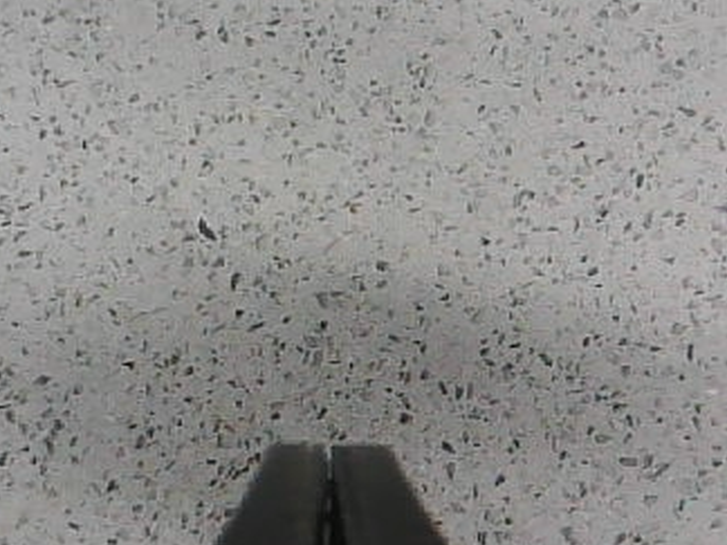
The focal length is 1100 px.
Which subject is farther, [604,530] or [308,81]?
[308,81]

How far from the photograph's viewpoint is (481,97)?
0.257m

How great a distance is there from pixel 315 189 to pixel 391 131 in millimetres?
23

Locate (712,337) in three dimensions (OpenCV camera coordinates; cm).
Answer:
(7.4, 1.4, 24.0)

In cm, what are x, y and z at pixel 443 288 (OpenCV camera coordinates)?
(1.7, 0.3, 24.2)

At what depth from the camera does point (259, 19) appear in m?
0.263

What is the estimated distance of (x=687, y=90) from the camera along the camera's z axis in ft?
0.847

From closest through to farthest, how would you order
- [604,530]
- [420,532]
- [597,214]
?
[420,532]
[604,530]
[597,214]

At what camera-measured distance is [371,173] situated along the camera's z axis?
0.822 feet

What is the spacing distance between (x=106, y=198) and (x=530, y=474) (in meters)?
0.111

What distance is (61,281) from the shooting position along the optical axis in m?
0.242

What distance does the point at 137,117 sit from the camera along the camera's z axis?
255 mm

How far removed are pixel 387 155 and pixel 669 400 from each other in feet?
0.267

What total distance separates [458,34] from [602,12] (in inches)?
1.36

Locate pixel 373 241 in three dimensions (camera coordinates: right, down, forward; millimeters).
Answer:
(2, -7, 245)

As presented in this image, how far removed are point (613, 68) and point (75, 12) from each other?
0.128 meters

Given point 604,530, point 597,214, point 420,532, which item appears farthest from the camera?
point 597,214

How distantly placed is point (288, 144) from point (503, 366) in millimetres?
70

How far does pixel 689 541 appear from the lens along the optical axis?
227 mm

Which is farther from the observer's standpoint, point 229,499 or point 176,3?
point 176,3

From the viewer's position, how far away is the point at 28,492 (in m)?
0.228

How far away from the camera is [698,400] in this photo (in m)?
0.235

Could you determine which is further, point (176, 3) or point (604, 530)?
point (176, 3)
